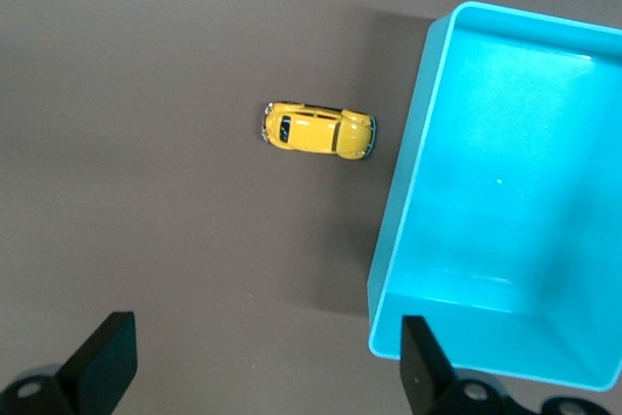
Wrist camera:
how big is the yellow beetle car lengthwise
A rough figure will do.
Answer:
About 4 inches.
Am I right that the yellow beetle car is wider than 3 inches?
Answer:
No.
